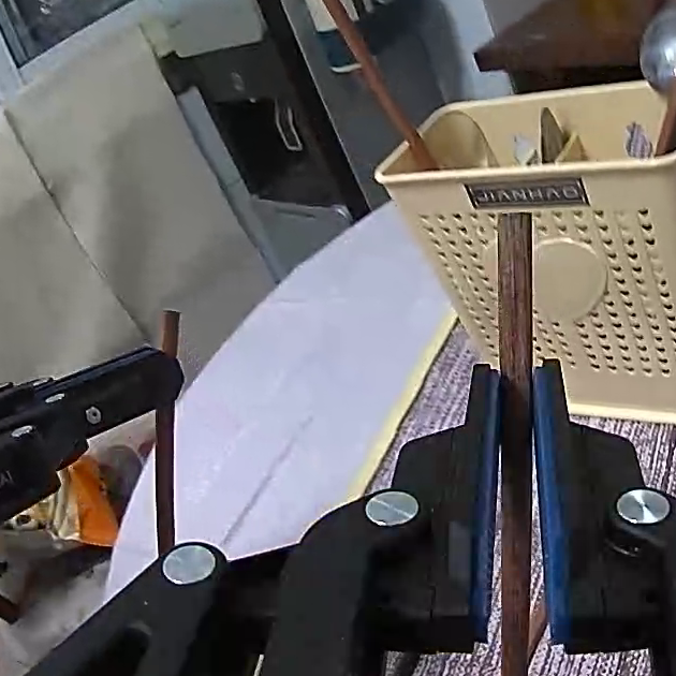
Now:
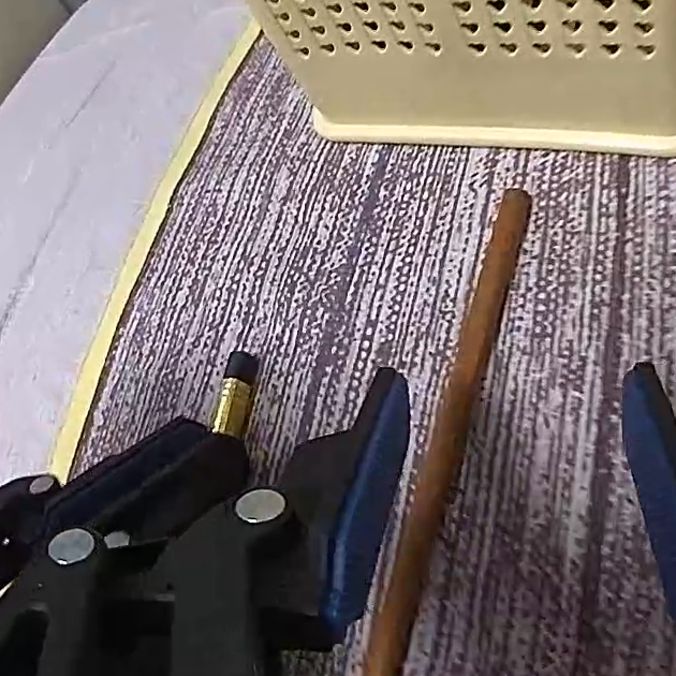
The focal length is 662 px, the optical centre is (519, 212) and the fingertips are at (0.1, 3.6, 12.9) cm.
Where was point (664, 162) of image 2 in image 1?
out of view
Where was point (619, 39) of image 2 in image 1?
[669, 367]
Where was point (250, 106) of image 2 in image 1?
[452, 375]
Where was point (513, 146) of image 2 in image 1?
[614, 418]
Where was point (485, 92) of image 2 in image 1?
[599, 388]
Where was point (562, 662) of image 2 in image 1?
out of view
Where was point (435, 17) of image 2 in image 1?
[573, 350]
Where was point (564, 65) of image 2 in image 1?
[642, 378]
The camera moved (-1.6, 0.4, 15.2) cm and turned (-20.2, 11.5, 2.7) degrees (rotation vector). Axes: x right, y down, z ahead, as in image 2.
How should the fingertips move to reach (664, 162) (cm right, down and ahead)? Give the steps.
In image 1: out of view, so can't triangulate
Depth ≈ 18.4 cm
Right of the camera = (x − centre x) × depth / focal length = (664 − 519) × 18.4 / 662 = 4.0 cm
Down from the camera = (y − centre y) × depth / focal length = (162 − 212) × 18.4 / 662 = -1.4 cm
From the fingertips = (right, down, depth) − fingertips = (4.0, -1.4, 18.4) − (0.1, 3.6, 12.9) = (3.9, -5.0, 5.5) cm
Would the fingertips close on that exact spot? no
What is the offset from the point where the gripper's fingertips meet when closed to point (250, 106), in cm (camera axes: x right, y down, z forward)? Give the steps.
In image 1: (452, 375)
Lens distortion: too large to triangulate
Depth ≈ 24.1 cm
Right of the camera ≈ -10.5 cm
Down from the camera ≈ -4.1 cm
From the fingertips = (right, down, depth) − fingertips = (-10.5, -4.1, 24.1) − (0.1, 3.6, 12.9) = (-10.6, -7.7, 11.2) cm
Would the fingertips close on that exact spot? no
